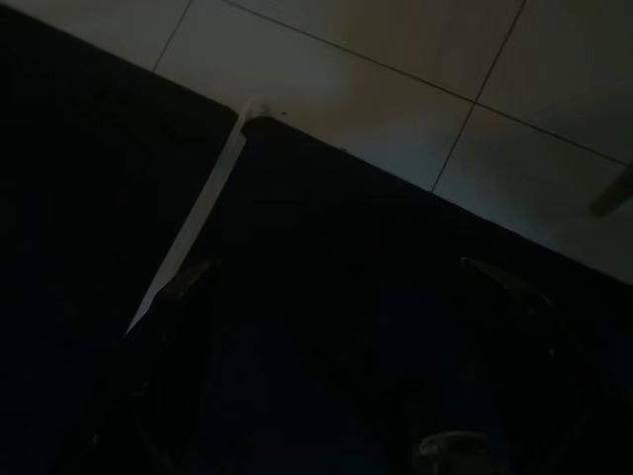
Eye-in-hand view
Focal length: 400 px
Q1. Quick one: depth of pixel (198, 199)? No need to be exact.
A1. ~36 cm.

Q2. Please tell me the depth of pixel (176, 206) as seen from the camera. No need to be exact.
A2. ~36 cm.

Q3. Estimate how far from the lens pixel (117, 94) is. No need to be exact.
A3. ~37 cm.

Q4. Does pixel (27, 252) sit beyond the 80 cm mark from the camera? Return a boolean.
A4. False

